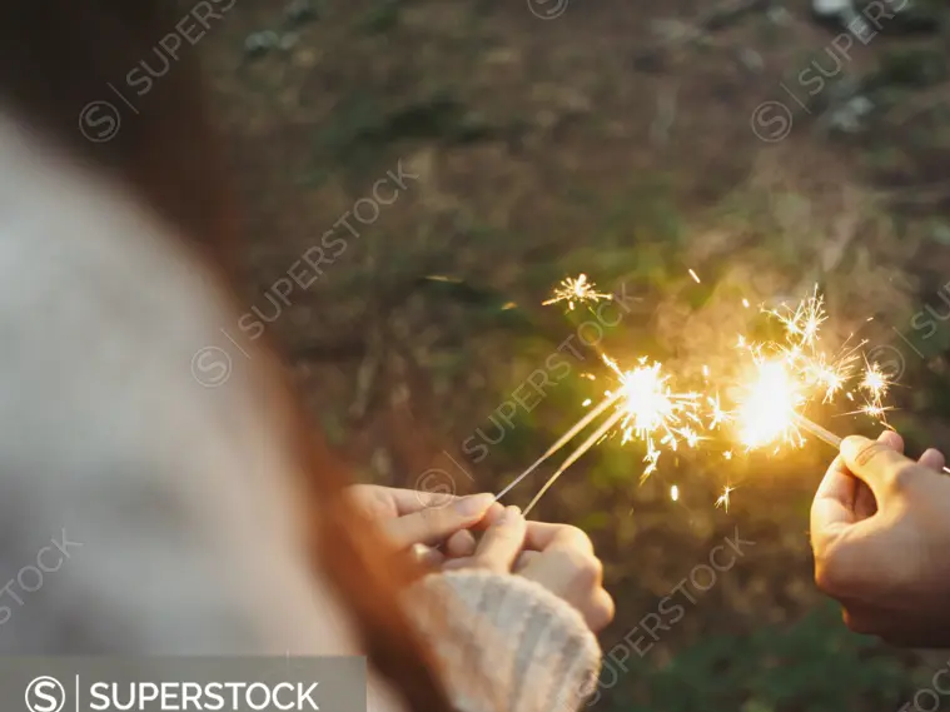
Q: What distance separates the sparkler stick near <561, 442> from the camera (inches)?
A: 31.6 in.
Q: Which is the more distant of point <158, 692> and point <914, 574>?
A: Point <914, 574> is the farther one.
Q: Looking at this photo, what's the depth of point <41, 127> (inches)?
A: Close to 20.6 in.
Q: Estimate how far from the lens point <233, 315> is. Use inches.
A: That's 21.2 in.
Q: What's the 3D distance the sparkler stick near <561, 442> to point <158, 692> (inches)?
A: Estimated: 12.7 in.
